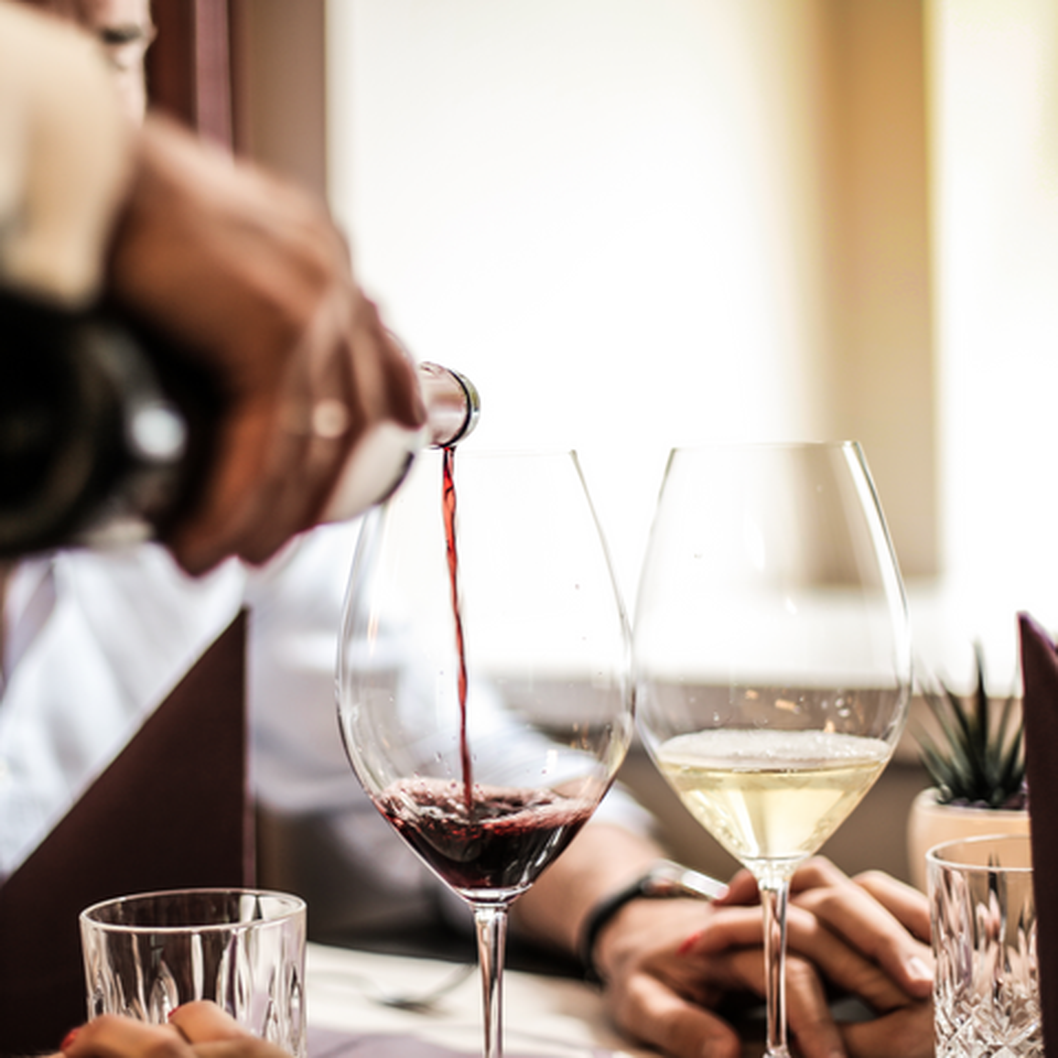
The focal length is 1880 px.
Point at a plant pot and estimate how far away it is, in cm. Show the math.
Pixel: (953, 827)
Edges: (909, 838), (1026, 810)
Apparent size = √((1026 − 909)² + (838 − 810)²) = 120 px
True size ≈ 6.2 cm
Distance = focal length × true size / apparent size = 1880 × 6.2 / 120 = 97.1 cm
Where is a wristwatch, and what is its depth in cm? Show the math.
Pixel: (644, 889)
Edges: (578, 944), (697, 871)
Apparent size = √((697 − 578)² + (944 − 871)²) = 140 px
True size ≈ 7.2 cm
Distance = focal length × true size / apparent size = 1880 × 7.2 / 140 = 96.7 cm
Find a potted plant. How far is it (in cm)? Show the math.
Pixel: (968, 772)
Edges: (924, 889), (979, 649)
Apparent size = √((979 − 924)² + (889 − 649)²) = 246 px
True size ≈ 12.9 cm
Distance = focal length × true size / apparent size = 1880 × 12.9 / 246 = 98.6 cm
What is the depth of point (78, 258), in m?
0.496
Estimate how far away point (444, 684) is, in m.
0.737
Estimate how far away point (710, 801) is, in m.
0.801
